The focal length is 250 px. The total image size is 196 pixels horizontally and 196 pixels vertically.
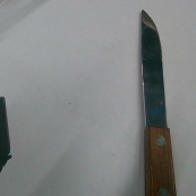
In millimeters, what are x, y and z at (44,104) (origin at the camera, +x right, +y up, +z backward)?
(-32, -4, -146)

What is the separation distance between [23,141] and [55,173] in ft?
0.082

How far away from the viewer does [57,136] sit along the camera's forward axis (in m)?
0.137

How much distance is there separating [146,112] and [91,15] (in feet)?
0.313

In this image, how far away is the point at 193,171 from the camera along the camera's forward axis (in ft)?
0.439

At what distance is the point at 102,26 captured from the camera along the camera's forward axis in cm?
18.8

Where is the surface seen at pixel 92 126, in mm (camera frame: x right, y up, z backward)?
(-3, -16, -142)

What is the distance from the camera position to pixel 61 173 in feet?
0.414

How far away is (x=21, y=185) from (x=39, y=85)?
60 millimetres

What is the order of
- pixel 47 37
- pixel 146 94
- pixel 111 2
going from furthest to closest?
pixel 111 2 → pixel 47 37 → pixel 146 94

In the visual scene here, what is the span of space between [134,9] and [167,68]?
0.064m

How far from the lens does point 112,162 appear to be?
0.132m

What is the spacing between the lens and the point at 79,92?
15.4cm

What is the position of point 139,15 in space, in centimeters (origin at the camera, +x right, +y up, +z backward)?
(3.4, 6.8, -20.0)

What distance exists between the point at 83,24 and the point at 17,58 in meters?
0.057

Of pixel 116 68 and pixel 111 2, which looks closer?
pixel 116 68

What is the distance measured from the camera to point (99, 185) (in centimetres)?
12.5

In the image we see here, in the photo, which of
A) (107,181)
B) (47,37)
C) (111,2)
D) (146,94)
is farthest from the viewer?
(111,2)

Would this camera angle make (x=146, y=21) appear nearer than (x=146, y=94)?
No

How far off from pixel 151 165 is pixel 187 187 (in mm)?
25

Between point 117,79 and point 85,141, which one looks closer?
point 85,141

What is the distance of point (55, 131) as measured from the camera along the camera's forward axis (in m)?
0.138

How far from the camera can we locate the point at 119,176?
0.129 meters
